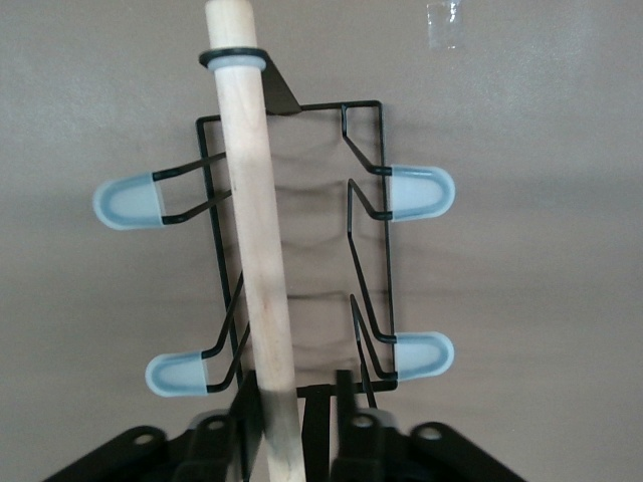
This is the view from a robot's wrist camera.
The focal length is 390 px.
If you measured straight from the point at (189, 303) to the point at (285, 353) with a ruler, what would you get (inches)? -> 8.1 inches
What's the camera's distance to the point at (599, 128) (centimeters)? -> About 28.0 centimeters.
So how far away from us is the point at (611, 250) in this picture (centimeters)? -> 30.2 centimeters or so.
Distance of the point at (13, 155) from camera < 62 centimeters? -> yes
